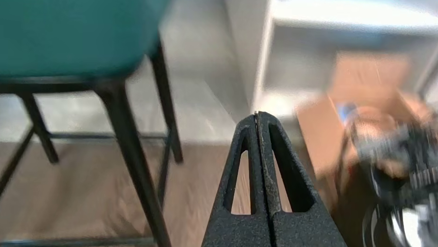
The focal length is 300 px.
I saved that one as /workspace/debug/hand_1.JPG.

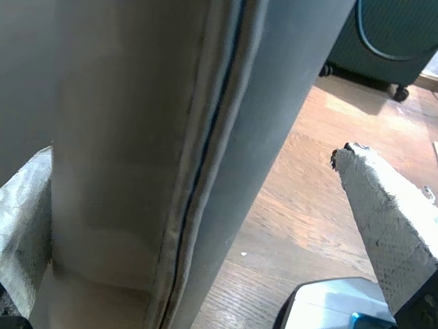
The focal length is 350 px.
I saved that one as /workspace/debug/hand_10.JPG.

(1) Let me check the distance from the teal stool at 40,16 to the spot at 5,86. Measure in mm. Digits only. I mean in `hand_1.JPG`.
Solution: 122
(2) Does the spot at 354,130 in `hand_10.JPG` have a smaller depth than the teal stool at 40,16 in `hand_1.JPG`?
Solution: Nope.
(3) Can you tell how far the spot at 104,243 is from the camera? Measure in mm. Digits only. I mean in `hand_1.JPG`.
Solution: 642
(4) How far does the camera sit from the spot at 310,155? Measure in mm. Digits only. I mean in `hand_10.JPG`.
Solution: 1227
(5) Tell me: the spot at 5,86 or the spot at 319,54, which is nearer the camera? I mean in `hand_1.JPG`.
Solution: spot at 5,86
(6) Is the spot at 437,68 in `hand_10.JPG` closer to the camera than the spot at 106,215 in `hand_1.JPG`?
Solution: Nope.
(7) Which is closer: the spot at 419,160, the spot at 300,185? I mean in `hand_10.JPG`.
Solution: spot at 300,185
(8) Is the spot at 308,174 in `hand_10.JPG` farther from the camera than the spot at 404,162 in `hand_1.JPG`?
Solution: Yep.
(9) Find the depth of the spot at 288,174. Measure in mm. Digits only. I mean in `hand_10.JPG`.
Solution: 1158
